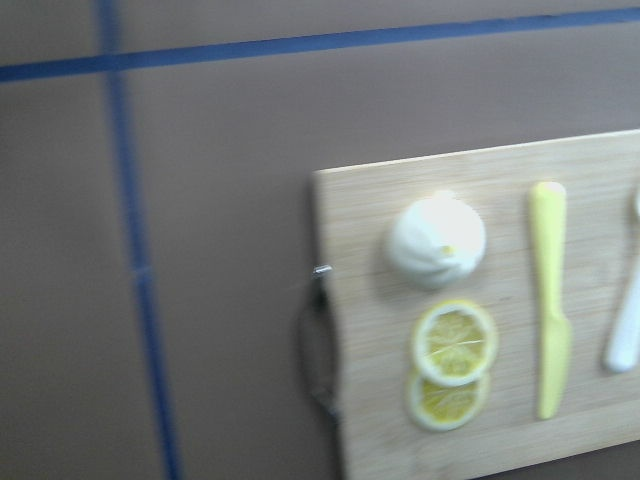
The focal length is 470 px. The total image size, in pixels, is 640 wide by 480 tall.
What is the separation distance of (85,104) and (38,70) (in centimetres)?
3.3

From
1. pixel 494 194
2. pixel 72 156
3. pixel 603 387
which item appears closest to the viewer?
pixel 72 156

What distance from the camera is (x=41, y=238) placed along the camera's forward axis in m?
0.29

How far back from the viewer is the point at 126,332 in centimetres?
30.9

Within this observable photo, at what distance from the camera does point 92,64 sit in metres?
0.29

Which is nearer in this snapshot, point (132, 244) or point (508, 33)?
point (132, 244)

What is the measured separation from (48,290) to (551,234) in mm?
338

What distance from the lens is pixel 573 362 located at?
1.128 ft

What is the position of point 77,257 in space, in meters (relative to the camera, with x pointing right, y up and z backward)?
(-0.156, -0.010, -0.299)

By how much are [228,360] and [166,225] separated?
0.331 feet

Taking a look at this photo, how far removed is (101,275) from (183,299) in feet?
0.18

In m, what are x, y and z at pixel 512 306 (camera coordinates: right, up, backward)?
(0.137, -0.045, -0.331)

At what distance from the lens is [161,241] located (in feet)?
1.00

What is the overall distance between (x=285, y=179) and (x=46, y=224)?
0.506ft

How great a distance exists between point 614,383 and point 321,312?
0.23 metres

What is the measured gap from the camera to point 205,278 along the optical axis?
1.025ft

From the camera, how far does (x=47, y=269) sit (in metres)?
0.30

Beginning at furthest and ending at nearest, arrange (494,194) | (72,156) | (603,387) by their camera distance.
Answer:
(603,387) → (494,194) → (72,156)

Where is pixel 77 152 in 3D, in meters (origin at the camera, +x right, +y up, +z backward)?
(-0.153, 0.057, -0.292)

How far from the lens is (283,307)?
0.32m

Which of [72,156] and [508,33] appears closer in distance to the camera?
[72,156]

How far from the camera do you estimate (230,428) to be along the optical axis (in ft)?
1.07

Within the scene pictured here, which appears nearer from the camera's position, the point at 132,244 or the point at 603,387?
the point at 132,244
